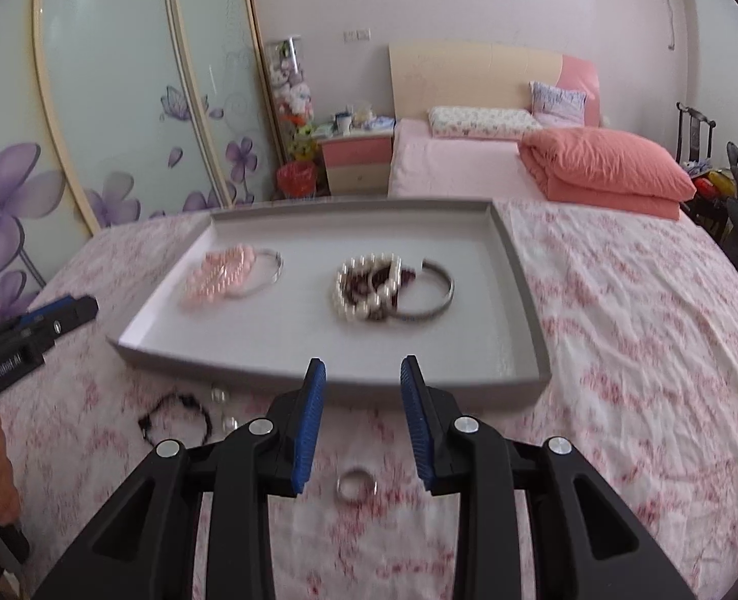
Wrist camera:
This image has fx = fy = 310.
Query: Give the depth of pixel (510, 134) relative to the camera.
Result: 1.376 meters.
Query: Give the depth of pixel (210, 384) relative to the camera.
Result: 0.192 meters.
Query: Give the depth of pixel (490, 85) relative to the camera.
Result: 1.540 meters.
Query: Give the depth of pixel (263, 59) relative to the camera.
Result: 1.580 meters.
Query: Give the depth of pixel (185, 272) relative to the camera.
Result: 0.296 meters.
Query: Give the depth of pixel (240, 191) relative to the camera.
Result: 1.643 meters.
